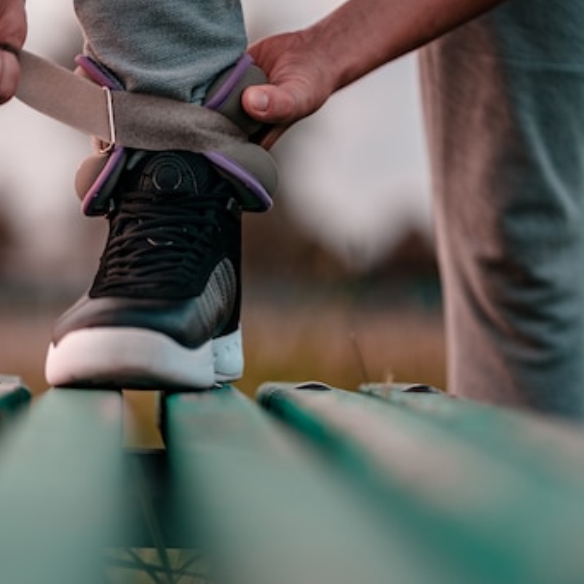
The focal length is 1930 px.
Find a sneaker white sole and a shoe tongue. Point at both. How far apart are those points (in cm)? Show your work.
Sneaker white sole: at (141, 360), depth ≈ 122.6 cm
Shoe tongue: at (173, 173), depth ≈ 132.7 cm
Gap across the image ≈ 12.6 cm
Depth gap = 132.7 − 122.6 = 10.1 cm
Straight-line distance = √(gap across the image² + depth gap²) = √(12.6² + 10.1²) = 16.1 cm
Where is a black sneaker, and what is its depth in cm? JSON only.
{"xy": [160, 283], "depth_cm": 128.3}
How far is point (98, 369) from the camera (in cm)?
123.3
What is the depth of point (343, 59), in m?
1.37
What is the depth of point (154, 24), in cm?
133.0
